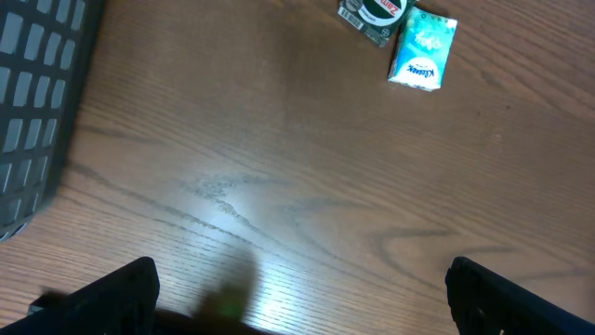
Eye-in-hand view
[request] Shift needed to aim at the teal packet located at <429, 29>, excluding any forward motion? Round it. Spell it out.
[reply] Five inches right, three inches up
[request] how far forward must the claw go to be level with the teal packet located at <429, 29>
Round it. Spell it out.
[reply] Eleven inches
